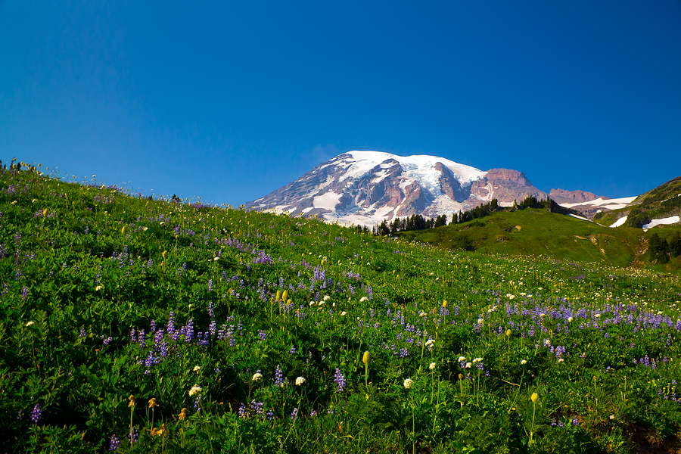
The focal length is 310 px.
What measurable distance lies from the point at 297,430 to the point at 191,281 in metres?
4.11

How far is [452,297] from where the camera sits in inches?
333

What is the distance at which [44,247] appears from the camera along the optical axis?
6344mm

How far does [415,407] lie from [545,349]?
11.1ft

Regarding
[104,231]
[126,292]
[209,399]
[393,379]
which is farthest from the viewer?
[104,231]

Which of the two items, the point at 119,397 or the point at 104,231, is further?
the point at 104,231

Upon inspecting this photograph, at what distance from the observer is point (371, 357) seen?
4512mm

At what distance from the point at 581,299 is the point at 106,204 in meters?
15.9

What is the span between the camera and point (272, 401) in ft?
11.6

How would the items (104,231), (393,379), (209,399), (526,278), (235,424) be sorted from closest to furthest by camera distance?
(235,424) < (209,399) < (393,379) < (104,231) < (526,278)

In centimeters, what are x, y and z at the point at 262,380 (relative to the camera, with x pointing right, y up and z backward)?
(-95, -187, -380)

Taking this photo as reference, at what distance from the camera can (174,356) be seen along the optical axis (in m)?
3.82

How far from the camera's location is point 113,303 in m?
4.79

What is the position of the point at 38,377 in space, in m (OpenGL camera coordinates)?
(-3.04, -1.52, -3.15)

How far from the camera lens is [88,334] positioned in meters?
3.94

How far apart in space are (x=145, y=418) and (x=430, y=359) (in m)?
3.62

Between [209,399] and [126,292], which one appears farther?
[126,292]

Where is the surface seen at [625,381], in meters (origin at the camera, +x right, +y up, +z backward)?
(4.05, -2.20, -4.46)

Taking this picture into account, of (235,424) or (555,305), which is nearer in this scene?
(235,424)

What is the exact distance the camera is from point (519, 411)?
12.0 ft

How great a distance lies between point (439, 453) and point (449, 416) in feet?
1.77

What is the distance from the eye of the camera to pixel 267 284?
6949 millimetres

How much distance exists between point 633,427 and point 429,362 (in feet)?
8.24
